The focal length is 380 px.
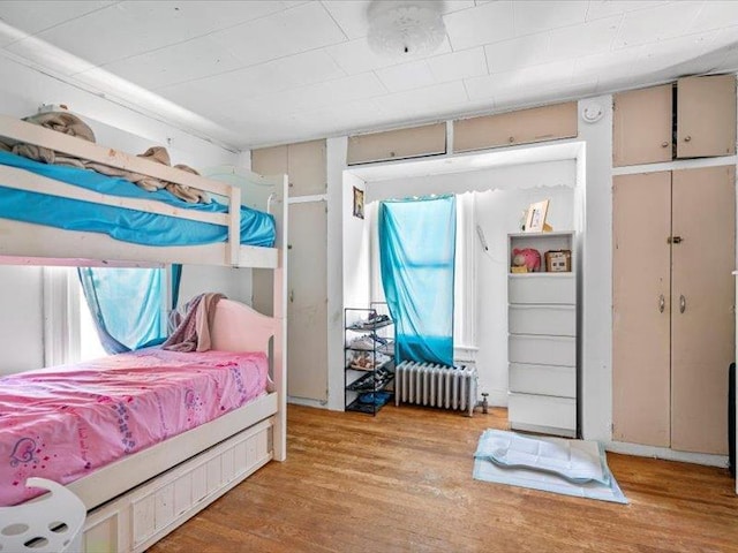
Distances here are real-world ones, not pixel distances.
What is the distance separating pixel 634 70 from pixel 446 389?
110 inches

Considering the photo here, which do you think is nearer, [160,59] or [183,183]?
[183,183]

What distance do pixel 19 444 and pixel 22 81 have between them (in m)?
2.23

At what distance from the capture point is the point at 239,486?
2.30 meters

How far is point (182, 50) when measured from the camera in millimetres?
2232

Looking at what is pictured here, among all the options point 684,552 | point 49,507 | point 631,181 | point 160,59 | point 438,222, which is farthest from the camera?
point 438,222

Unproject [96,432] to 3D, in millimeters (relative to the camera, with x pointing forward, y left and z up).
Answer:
(1563, 1114, -638)

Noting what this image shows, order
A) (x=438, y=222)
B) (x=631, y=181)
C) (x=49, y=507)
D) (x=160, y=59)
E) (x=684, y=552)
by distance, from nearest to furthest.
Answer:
(x=49, y=507) → (x=684, y=552) → (x=160, y=59) → (x=631, y=181) → (x=438, y=222)

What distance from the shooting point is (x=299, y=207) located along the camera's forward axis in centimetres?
385

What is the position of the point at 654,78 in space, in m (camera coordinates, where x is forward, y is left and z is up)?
(2.61, -1.95, 1.35)

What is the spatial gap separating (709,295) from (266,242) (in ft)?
9.82

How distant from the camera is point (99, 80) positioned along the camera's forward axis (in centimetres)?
260

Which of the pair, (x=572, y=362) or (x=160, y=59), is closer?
(x=160, y=59)

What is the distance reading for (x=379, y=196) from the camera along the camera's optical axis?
4039 millimetres

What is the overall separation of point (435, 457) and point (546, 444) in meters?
0.84

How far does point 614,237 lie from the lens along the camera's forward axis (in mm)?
2805

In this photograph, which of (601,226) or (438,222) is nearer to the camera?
(601,226)

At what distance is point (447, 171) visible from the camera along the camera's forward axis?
3.68 metres

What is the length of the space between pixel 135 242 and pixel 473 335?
301 cm

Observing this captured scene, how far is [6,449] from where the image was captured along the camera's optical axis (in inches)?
50.7

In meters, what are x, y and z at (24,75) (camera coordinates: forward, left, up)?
(2.34, 2.11, 1.23)

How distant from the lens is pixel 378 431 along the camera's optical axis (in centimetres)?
315

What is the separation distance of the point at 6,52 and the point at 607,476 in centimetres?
442
